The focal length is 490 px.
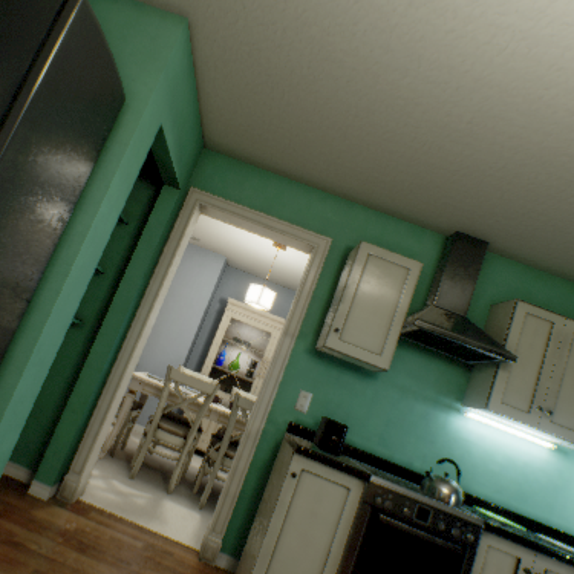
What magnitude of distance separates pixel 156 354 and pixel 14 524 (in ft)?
12.7

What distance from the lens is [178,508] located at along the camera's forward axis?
3.72 meters

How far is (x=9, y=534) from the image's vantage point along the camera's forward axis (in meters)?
2.23

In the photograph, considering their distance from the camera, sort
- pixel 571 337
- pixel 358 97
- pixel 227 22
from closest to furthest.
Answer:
pixel 227 22, pixel 358 97, pixel 571 337

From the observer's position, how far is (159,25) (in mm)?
2145

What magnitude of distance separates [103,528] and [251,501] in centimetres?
90

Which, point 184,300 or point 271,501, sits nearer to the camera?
point 271,501

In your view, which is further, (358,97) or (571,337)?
(571,337)

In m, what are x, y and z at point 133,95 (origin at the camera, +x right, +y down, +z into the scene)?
(-0.68, -0.84, 2.07)

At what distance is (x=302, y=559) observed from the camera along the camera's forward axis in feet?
8.33

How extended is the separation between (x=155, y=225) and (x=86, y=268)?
1137 mm

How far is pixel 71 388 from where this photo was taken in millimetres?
3050

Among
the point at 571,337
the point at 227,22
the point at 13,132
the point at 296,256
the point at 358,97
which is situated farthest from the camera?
the point at 296,256

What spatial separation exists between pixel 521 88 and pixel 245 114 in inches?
55.9

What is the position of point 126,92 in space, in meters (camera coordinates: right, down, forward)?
(-0.72, -0.86, 2.07)

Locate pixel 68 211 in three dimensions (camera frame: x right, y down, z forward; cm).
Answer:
(-88, -30, 186)

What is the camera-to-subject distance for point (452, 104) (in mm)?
2189

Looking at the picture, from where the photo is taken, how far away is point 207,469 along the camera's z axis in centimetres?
415

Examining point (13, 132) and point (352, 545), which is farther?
point (352, 545)

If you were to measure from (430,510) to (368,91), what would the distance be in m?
2.08

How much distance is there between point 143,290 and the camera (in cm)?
321

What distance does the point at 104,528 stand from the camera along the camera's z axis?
2780mm

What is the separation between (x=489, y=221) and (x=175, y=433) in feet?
9.35
